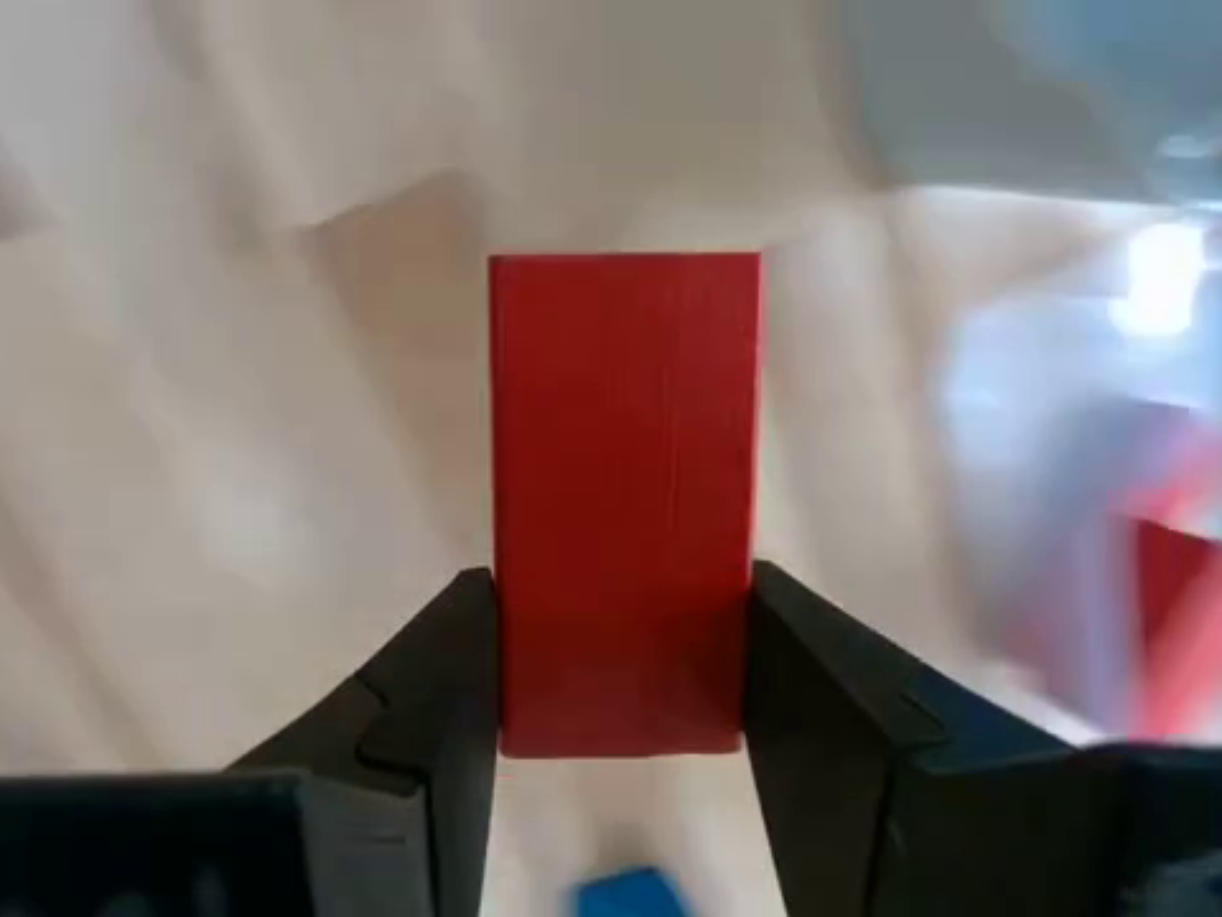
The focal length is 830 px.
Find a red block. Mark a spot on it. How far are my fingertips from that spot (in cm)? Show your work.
Where the fingertips would meet: at (615, 601), depth ≈ 10.9 cm
Red block: at (625, 497), depth ≈ 9.2 cm
Forward = object depth − fingertip depth = 9.2 − 10.9 = -1.7 cm
Right of the fingertips ≈ -0.1 cm
Down from the fingertips ≈ -1.4 cm
Total distance = √(forward² + right² + down²) = √((-1.7)² + (-0.1)² + (-1.4)²) = 2.2 cm
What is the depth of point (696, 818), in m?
0.248
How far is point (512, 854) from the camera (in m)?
0.230
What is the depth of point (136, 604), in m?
0.180
